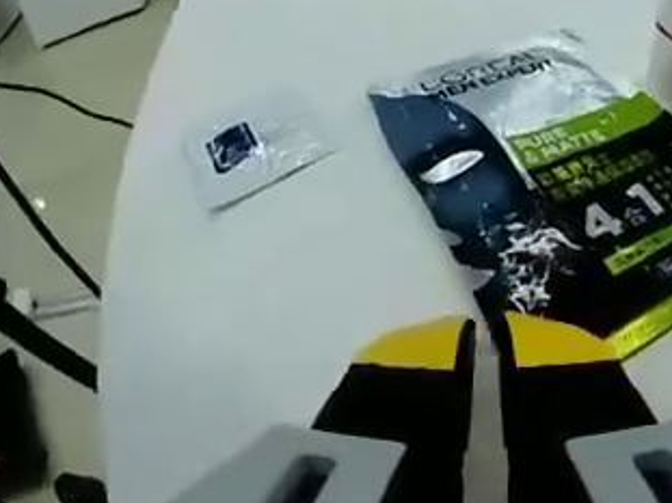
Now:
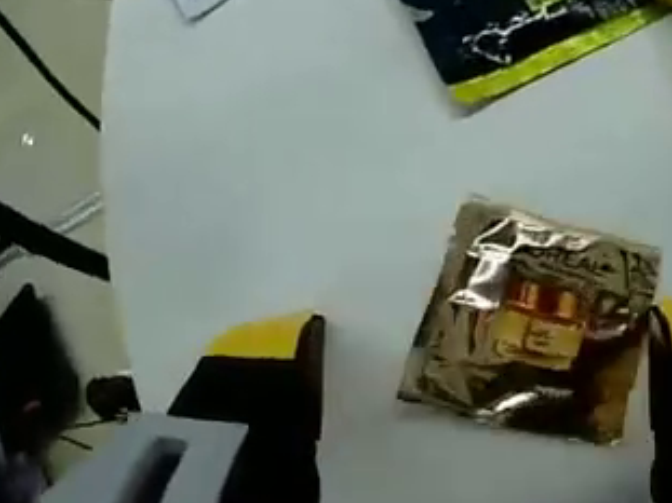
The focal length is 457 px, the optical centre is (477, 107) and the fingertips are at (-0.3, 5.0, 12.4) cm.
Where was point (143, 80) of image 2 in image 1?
[154, 263]
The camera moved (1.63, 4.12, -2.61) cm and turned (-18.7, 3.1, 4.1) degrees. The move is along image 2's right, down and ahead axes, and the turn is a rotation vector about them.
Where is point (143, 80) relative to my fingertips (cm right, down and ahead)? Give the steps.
In image 1: (154, 263)
Lens distortion: too large to triangulate
Estimated depth: about 16.2 cm
Right of the camera: about -14.7 cm
Down from the camera: about -1.2 cm
Offset = (right, down, depth) - fingertips = (-14.7, -1.2, 16.2) - (-0.3, 5.0, 12.4) = (-14.4, -6.2, 3.8) cm
Between the fingers? no
